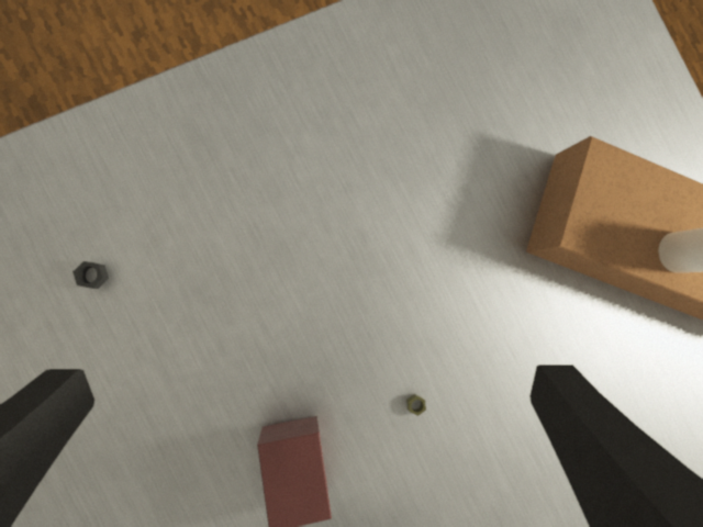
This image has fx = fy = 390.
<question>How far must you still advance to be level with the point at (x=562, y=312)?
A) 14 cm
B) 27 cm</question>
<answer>A</answer>
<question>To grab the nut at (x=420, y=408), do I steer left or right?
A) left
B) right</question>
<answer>B</answer>
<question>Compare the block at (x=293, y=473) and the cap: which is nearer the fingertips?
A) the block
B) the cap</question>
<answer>A</answer>
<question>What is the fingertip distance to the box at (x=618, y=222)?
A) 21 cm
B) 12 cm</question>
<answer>A</answer>
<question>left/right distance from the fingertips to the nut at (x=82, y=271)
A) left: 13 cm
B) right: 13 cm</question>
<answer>A</answer>
